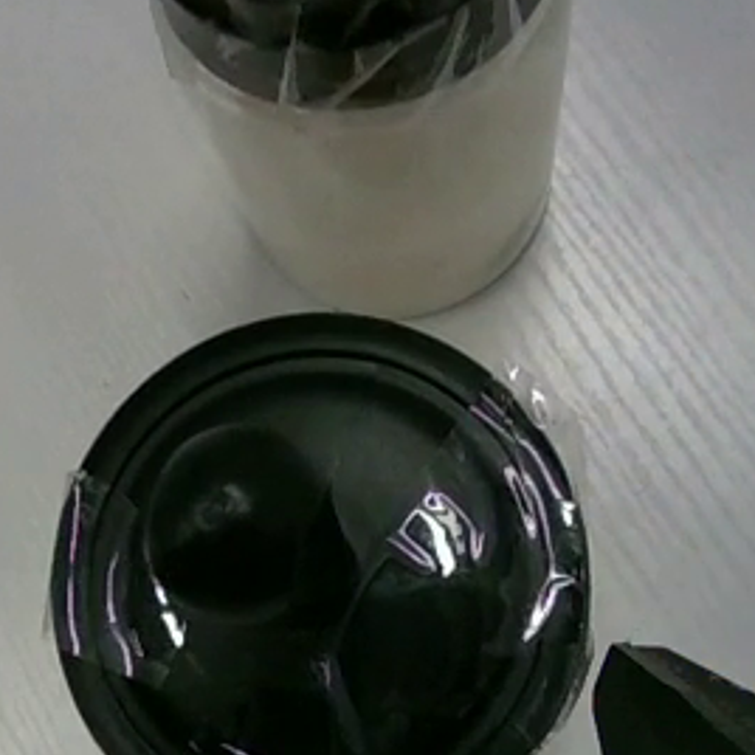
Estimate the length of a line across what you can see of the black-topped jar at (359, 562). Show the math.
Physical size ≈ 5.9 cm
Opposite edges: (97, 737), (545, 439)
Size in the image = √((545 - 97)² + (737 - 439)²) = 538 px
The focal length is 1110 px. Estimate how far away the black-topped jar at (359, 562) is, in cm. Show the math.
Depth = focal length · physical size / size in the image = 1110 · 5.9 / 538 = 12.2 cm
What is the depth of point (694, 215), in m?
0.230
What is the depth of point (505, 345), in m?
0.232
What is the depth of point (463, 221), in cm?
19.0
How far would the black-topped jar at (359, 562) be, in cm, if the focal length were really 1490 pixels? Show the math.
Depth = focal length · physical size / size in the image = 1490 · 5.9 / 538 = 16.3 cm
